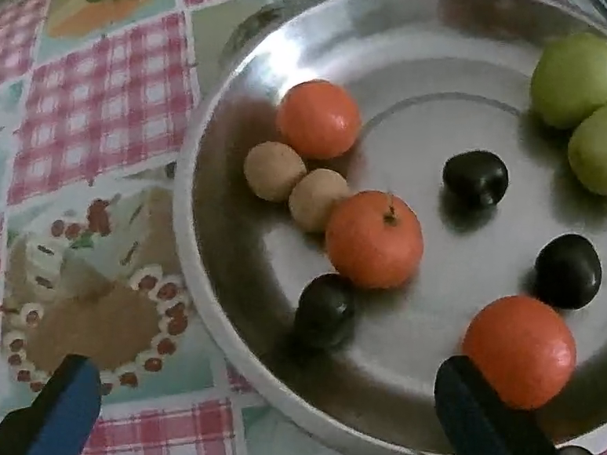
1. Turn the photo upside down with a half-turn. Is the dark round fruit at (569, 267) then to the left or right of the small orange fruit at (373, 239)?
Left.
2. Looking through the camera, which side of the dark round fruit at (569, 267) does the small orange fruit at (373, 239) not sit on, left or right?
Right.
